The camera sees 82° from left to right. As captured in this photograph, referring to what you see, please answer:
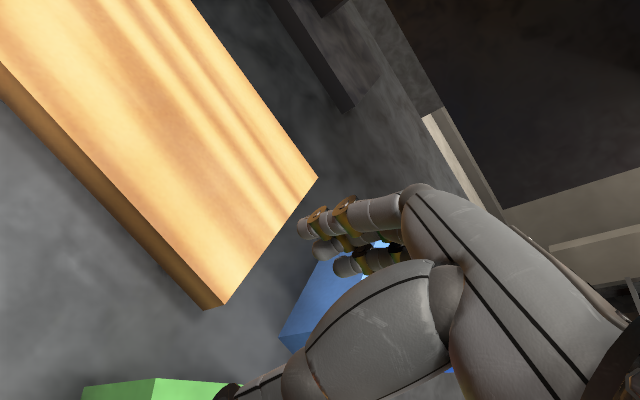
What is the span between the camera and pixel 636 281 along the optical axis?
2.523 metres

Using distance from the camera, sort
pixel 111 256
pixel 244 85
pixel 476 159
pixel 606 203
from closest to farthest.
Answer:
1. pixel 111 256
2. pixel 244 85
3. pixel 476 159
4. pixel 606 203

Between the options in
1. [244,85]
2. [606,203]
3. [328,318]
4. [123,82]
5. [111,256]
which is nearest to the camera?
[328,318]

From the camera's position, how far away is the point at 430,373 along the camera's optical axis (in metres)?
0.077

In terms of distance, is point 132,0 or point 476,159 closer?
point 132,0

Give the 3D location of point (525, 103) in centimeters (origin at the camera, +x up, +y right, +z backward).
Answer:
(14.5, 31.0, -55.4)

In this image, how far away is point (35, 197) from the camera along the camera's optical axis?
0.238 metres

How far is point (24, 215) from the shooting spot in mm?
231

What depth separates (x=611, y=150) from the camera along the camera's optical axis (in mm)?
547

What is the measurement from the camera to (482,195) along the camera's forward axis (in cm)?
426.4

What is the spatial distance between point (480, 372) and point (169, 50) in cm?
35.1

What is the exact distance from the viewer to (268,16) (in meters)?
0.534

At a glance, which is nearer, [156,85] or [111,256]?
[111,256]

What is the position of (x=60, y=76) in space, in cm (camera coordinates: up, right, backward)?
(8.3, -17.4, -24.7)

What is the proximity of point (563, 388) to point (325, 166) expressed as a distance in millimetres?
466

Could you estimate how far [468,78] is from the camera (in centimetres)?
56.3

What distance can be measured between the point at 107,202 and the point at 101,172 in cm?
2.7

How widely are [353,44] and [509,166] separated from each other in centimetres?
34.6

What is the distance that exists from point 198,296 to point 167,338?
0.036m

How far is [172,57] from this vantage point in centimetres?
32.8

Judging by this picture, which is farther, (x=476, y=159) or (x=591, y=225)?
(x=591, y=225)

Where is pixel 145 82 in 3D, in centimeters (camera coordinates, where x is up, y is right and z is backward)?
(9.5, -14.1, -29.7)

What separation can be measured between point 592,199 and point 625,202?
0.294m
